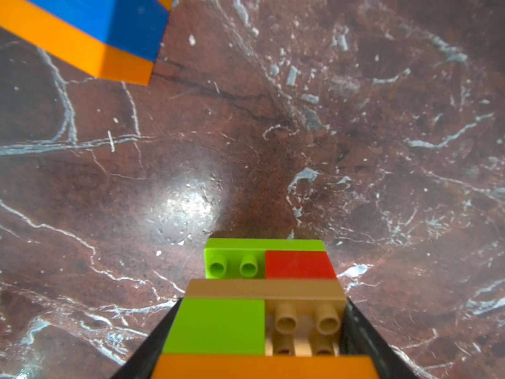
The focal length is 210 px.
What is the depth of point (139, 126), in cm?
10.0
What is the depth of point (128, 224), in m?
0.117
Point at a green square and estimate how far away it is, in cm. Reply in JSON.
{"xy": [234, 257], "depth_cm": 11.0}
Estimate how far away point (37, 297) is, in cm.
13.4
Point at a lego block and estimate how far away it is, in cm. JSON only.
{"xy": [215, 325], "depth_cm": 7.2}
